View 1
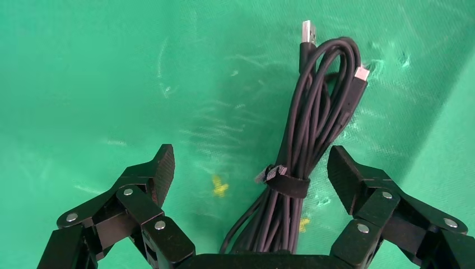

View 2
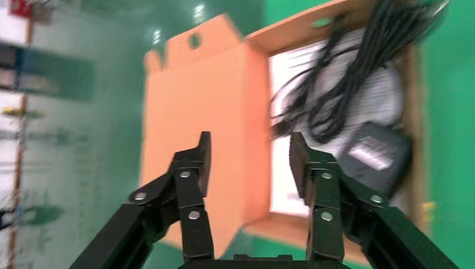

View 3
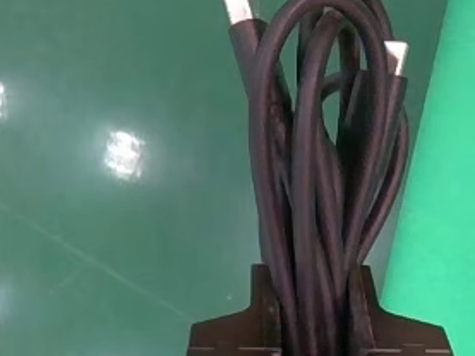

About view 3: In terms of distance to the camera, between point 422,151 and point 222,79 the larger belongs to point 222,79.
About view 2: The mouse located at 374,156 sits 230 millimetres from the camera.
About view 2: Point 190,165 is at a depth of 127 millimetres.
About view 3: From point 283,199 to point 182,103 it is 409 millimetres.
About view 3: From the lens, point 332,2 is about 147 millimetres away.
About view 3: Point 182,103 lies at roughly 553 millimetres from the camera.
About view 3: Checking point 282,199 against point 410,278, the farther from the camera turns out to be point 410,278.
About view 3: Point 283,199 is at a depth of 150 millimetres.
